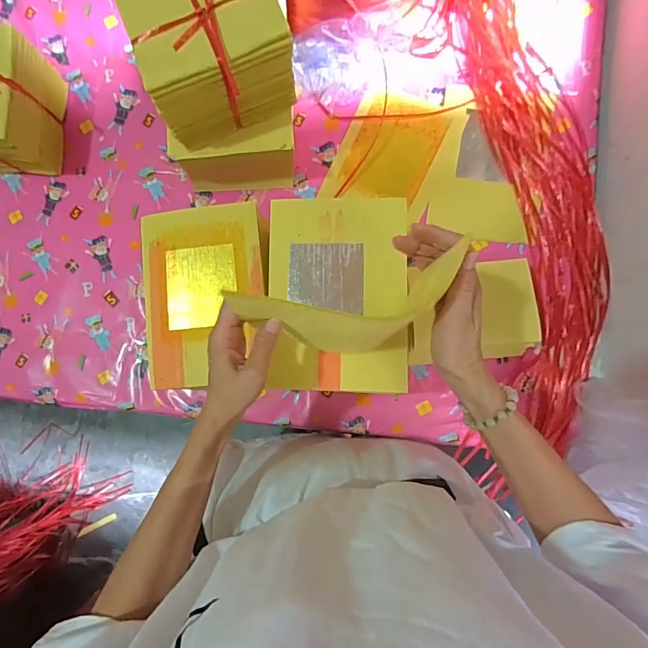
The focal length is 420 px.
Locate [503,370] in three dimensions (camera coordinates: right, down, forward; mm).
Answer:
(257, 71, 637)

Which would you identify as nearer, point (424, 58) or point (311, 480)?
point (311, 480)

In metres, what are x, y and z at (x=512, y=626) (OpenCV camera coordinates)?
(0.092, 0.150, 0.208)

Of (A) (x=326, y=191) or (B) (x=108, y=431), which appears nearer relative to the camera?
(A) (x=326, y=191)

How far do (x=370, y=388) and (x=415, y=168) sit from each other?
1.229 ft

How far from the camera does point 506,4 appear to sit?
2.285ft

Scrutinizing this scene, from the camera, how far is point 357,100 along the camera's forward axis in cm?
68.4

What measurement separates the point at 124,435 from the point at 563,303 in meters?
1.32

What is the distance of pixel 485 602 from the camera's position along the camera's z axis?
21.9 cm

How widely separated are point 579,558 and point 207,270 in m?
0.47

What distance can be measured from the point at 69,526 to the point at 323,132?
1.40 meters

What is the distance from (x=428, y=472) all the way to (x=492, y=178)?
0.46 meters

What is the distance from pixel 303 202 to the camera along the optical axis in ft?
1.69

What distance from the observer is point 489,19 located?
69.7cm

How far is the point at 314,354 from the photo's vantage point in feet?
1.59

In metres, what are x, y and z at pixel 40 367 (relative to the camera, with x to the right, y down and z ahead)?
(-0.460, 0.072, 0.633)

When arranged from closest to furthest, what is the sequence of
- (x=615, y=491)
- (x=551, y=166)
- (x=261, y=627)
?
(x=261, y=627) → (x=615, y=491) → (x=551, y=166)

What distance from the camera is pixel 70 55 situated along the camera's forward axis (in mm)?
691

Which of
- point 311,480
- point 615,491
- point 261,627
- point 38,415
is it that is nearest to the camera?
point 261,627

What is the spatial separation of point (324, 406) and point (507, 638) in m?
0.44

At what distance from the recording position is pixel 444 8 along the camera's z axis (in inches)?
27.38

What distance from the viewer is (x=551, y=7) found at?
0.70 meters
